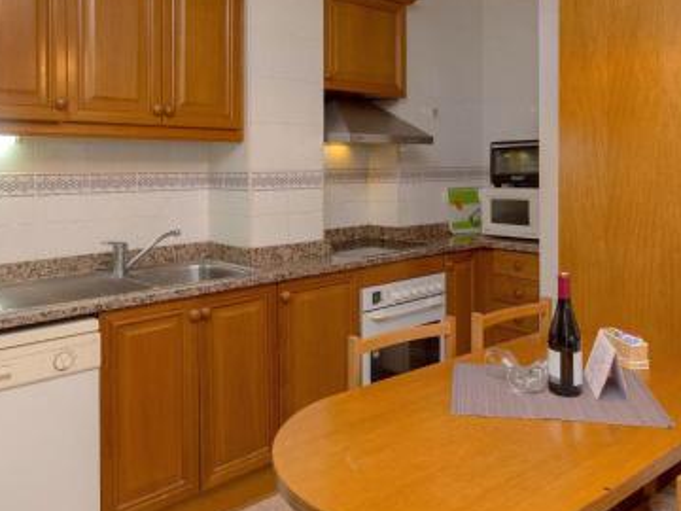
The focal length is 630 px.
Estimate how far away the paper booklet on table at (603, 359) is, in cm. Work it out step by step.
Edges: (604, 328), (599, 398)
Actual size ≈ 16.1 cm
Size in the image = √((604 − 599)² + (398 − 328)²) = 70 px
Depth = focal length × actual size / size in the image = 630 × 16.1 / 70 = 144.9 cm
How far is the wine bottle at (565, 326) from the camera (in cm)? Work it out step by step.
Edges: (562, 271), (566, 396)
Actual size ≈ 28.4 cm
Size in the image = √((566 − 562)² + (396 − 271)²) = 125 px
Depth = focal length × actual size / size in the image = 630 × 28.4 / 125 = 143.1 cm
